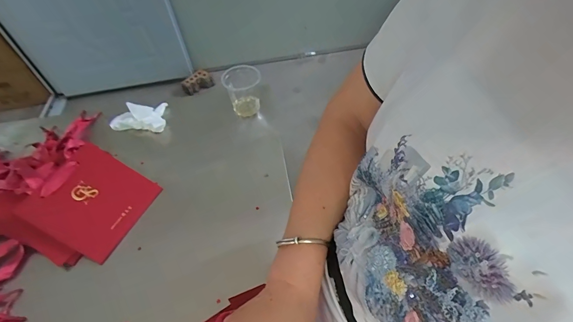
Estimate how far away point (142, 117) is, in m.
0.61
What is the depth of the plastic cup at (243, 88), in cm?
60.4
